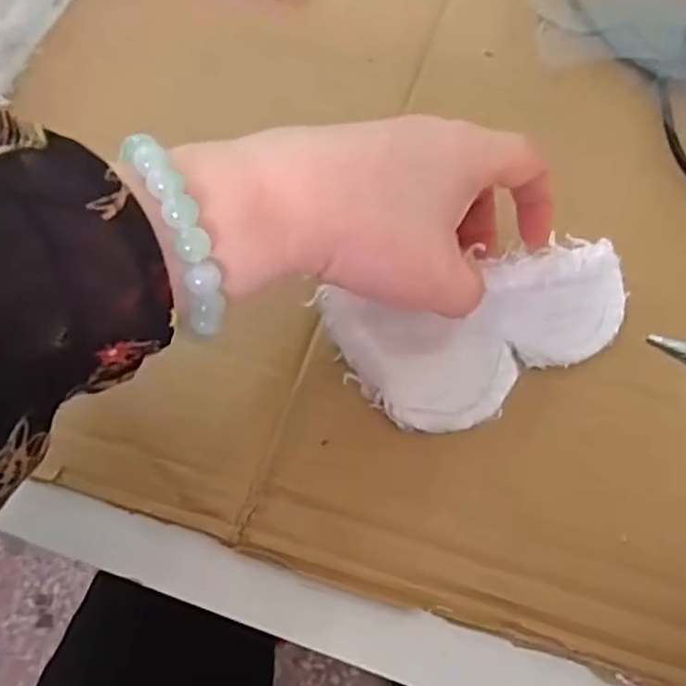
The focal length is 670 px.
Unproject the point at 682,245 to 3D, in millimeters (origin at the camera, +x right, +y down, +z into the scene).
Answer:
(168, -46, 317)

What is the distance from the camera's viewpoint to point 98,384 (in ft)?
0.779

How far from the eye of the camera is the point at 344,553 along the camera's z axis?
0.263m

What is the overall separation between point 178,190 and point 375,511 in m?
0.146

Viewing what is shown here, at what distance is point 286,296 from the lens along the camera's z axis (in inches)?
12.38

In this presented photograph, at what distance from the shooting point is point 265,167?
204 millimetres

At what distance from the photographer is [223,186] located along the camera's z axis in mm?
200

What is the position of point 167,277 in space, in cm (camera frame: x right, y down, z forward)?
(-4.7, -1.7, 19.4)

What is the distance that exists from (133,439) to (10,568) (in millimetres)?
917

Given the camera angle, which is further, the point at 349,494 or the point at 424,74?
the point at 424,74

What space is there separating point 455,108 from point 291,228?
0.638 ft

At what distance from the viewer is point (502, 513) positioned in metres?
0.269

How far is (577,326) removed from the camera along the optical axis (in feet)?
0.947

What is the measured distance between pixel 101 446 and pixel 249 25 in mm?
239

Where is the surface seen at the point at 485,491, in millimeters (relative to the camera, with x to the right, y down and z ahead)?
(62, 64, 274)

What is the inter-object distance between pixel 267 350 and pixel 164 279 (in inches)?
4.49

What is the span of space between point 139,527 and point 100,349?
113 mm

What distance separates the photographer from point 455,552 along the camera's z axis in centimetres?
26.2

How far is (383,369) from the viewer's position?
28.0 cm
